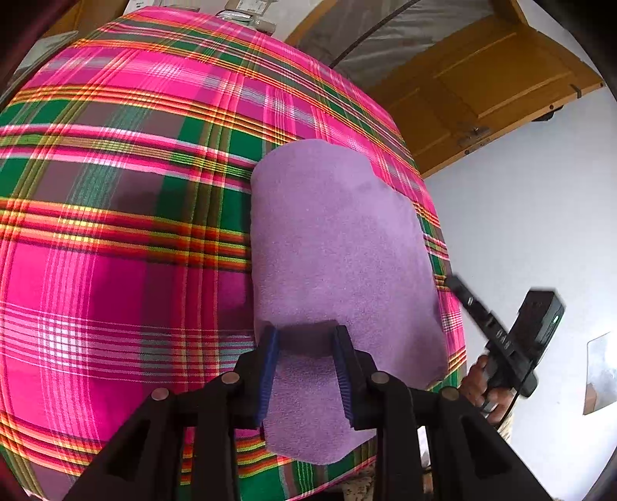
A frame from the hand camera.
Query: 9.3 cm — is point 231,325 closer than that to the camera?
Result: no
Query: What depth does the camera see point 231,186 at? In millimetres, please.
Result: 177 mm
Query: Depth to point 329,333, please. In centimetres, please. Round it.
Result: 14 cm
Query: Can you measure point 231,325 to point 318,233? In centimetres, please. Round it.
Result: 8 cm
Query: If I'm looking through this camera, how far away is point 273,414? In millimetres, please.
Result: 121 mm
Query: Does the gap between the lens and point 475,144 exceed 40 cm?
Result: yes
